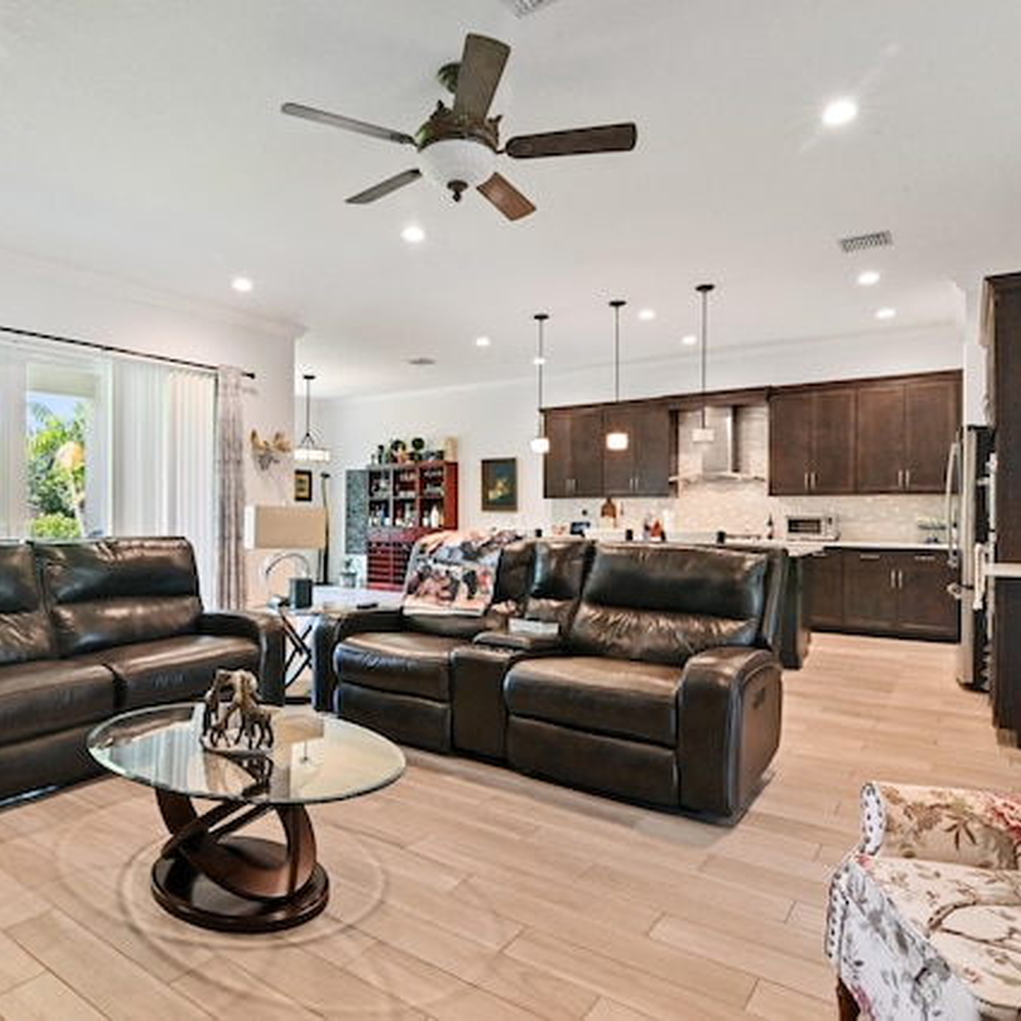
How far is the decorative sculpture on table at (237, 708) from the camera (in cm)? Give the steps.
Edge pixels: (237, 669), (237, 756)
Real size ≈ 27.9 cm
Apparent size = 756 - 669 = 87 px
Focal length ≈ 740 px
Distance = focal length × real size / apparent size = 740 × 27.9 / 87 = 237.3 cm
